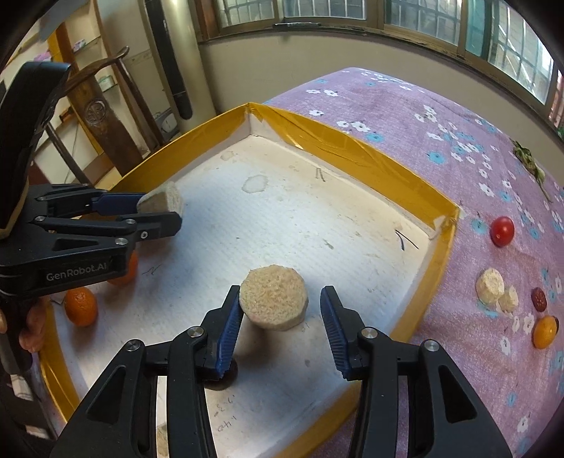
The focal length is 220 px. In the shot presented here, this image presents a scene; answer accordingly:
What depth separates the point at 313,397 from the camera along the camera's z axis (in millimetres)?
100

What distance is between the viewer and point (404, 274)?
13.6 centimetres

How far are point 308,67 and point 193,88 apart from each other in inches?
35.58

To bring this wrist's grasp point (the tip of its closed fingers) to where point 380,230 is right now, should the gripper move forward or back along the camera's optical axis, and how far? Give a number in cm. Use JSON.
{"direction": "forward", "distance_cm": 2.7}

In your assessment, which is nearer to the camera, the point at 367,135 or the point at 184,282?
the point at 184,282

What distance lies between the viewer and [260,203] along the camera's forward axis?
17.8cm

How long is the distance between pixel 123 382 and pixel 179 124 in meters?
1.98

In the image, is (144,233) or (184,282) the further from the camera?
(184,282)

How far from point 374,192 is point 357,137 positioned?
105mm

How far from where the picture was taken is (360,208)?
169 millimetres

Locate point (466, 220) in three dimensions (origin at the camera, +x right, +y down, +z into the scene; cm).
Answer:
(18.4, -1.5, 15.5)

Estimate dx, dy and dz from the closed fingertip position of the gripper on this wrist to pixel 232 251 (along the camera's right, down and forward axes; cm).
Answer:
(-3.6, -2.5, 2.6)

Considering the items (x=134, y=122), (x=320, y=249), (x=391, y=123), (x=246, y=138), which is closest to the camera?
(x=320, y=249)

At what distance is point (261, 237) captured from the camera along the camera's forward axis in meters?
0.16

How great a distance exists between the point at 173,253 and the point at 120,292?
0.06m

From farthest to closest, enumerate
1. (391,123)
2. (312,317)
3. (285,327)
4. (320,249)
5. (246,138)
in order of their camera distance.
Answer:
(391,123)
(246,138)
(320,249)
(312,317)
(285,327)

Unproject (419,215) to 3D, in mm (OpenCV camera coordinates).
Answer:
(111, -16, 148)

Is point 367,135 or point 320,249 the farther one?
point 367,135

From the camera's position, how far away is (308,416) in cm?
9.2

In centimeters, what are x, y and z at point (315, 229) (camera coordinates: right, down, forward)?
(2.6, -0.4, 16.1)

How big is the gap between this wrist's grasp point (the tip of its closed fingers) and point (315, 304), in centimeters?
2.2

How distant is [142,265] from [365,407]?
0.580ft

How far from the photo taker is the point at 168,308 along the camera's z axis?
0.438ft

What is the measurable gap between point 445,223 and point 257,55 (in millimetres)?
1592

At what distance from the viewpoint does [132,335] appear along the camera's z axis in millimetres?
121

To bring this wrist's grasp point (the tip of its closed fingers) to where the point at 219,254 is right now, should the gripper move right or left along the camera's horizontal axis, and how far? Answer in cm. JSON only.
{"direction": "left", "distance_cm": 4.5}

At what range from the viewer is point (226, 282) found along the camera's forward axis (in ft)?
0.47
